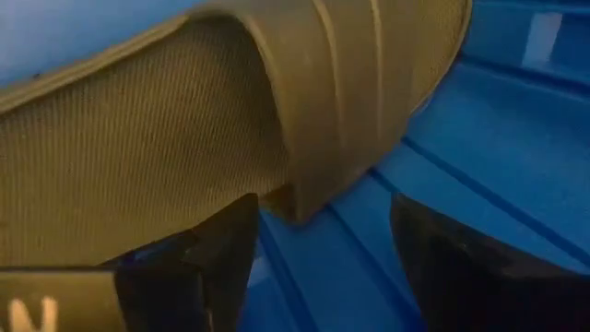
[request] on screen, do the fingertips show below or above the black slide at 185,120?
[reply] Below.
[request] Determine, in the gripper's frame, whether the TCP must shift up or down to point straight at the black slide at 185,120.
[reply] Up.
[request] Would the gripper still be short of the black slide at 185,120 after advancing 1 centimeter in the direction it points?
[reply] Yes
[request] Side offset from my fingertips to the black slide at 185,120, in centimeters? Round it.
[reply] 5 centimeters to the left.
